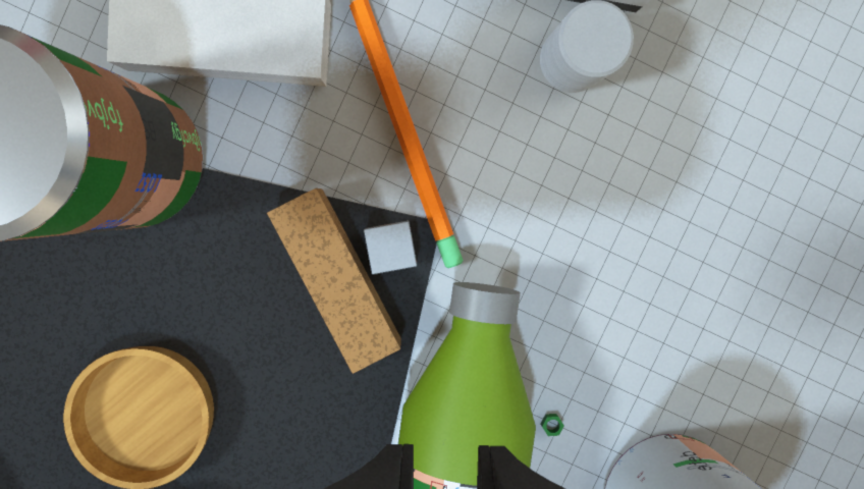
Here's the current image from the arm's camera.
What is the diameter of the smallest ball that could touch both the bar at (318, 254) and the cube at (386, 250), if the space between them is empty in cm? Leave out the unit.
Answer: 0.4
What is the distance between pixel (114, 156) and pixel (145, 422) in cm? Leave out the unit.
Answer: 15.7
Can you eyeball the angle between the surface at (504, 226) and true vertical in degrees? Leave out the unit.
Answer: 90
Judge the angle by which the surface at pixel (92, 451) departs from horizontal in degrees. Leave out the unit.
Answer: 83
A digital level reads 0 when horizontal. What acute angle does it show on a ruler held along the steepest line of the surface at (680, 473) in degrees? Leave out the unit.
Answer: 90
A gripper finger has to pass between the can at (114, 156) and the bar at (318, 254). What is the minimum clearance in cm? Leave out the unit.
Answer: 3.8
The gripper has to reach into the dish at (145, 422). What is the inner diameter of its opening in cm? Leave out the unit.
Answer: 6.0
